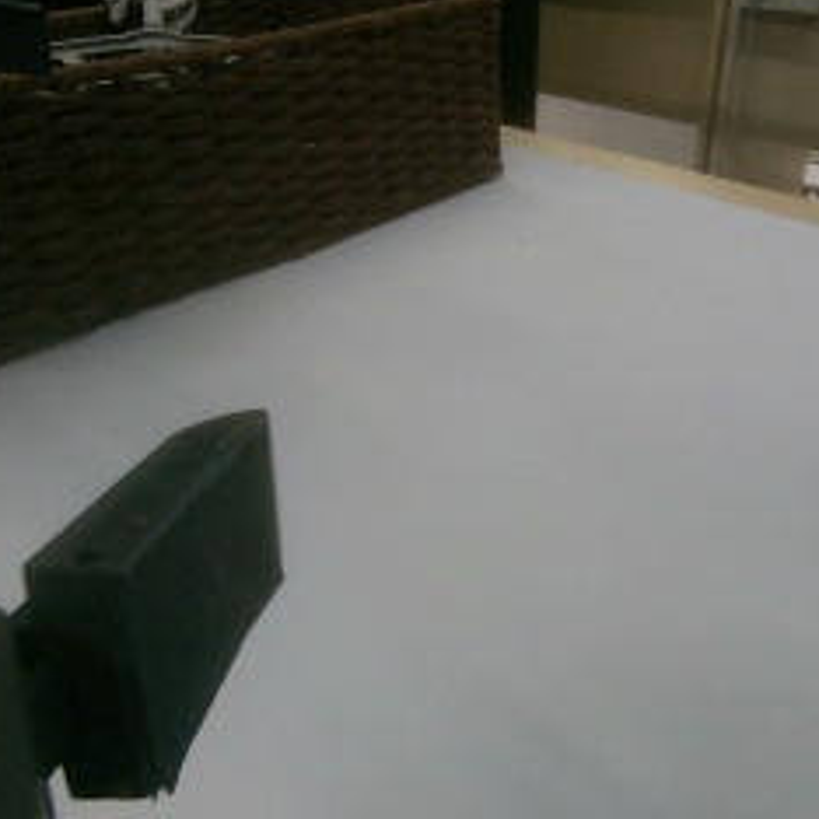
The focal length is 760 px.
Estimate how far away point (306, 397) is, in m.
0.336
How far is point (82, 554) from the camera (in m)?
0.067
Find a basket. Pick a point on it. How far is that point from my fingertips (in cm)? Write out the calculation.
Where the fingertips would meet: pixel (556, 443), depth: about 11.2 cm
Basket: pixel (190, 159), depth: about 38.6 cm
Forward = object depth - fingertip depth = 38.6 - 11.2 = 27.4 cm
Right of the fingertips: about -16.4 cm
Down from the fingertips: about -12.9 cm
Distance = sqrt(forward^2 + right^2 + down^2) = sqrt(27.4^2 + (-16.4)^2 + (-12.9)^2) = 34.4 cm
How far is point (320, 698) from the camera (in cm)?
21.6
